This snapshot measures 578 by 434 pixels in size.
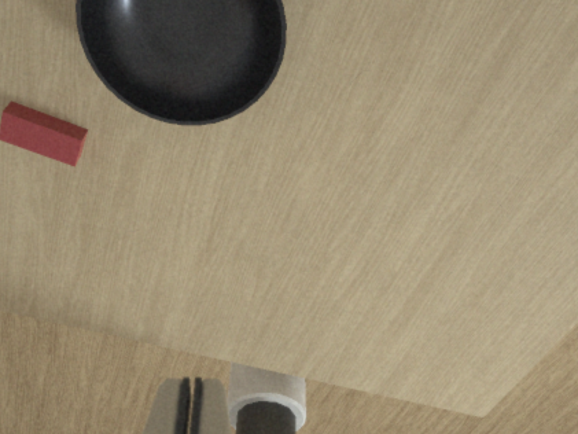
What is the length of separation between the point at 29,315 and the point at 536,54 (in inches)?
19.96

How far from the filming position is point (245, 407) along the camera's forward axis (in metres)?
0.62

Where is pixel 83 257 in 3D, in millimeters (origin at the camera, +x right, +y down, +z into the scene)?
(-189, 37, 517)

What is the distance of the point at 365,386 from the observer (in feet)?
2.09

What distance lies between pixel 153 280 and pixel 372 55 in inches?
11.32

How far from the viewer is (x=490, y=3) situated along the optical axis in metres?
0.38

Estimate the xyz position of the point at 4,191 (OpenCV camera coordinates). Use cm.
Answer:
(-23.9, -2.1, 47.0)

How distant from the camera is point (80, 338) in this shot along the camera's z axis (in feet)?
5.20

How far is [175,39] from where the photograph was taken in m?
0.39

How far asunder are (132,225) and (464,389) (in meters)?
0.40

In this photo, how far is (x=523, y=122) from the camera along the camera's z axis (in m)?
0.43

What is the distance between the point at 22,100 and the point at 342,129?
24.1 centimetres

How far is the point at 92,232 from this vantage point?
49.9 centimetres

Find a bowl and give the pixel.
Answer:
(181, 21)

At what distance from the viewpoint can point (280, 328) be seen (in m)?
0.58

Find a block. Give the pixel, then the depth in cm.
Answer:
[41, 133], 41.7 cm
